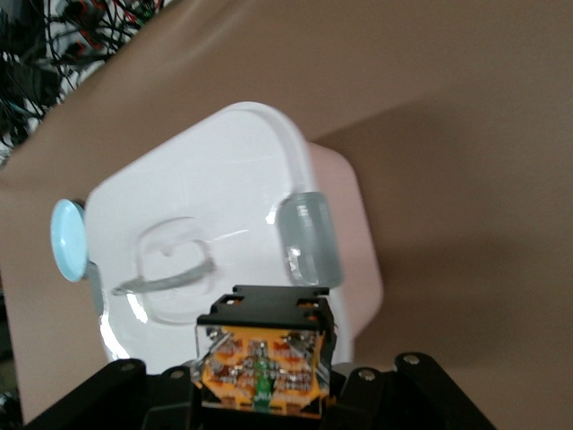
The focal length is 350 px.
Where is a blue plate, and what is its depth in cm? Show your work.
Position in the image: (66, 226)
Edge pixels: (65, 199), (72, 281)
Size in pixels = sqrt((72 - 65)^2 + (281 - 199)^2) = 82 px
Actual size: about 18.8 cm
Distance from the camera = focal length * actual size / size in pixels = 350 * 18.8 / 82 = 80.2 cm
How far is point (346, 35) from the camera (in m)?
0.37
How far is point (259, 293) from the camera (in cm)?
12.9
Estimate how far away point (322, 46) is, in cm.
38.4
